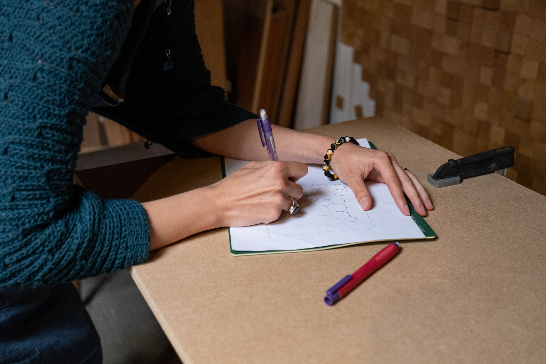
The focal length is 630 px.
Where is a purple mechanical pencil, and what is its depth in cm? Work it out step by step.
Pixel: (266, 135)
Edges: (260, 109), (273, 160)
Apparent size = sqrt((273 - 260)**2 + (160 - 109)**2) = 53 px
Physical size ~ 8.0 cm
Distance from the camera = focal length * physical size / apparent size = 630 * 8.0 / 53 = 95.1 cm
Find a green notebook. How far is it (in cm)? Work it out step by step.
Pixel: (304, 227)
Edges: (228, 230), (425, 222)
Apparent size = sqrt((425 - 228)**2 + (230 - 222)**2) = 197 px
Physical size ~ 27.3 cm
Distance from the camera = focal length * physical size / apparent size = 630 * 27.3 / 197 = 87.3 cm
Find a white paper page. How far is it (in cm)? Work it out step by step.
Pixel: (326, 217)
Edges: (230, 228), (410, 217)
Apparent size = sqrt((410 - 230)**2 + (228 - 217)**2) = 180 px
Physical size ~ 25.4 cm
Distance from the camera = focal length * physical size / apparent size = 630 * 25.4 / 180 = 88.9 cm
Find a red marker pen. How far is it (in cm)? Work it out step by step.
Pixel: (360, 274)
Edges: (324, 302), (399, 244)
Apparent size = sqrt((399 - 324)**2 + (302 - 244)**2) = 95 px
Physical size ~ 11.7 cm
Distance from the camera = focal length * physical size / apparent size = 630 * 11.7 / 95 = 77.6 cm
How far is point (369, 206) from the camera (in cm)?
90.2
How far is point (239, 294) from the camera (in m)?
0.765
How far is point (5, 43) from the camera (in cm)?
74.2
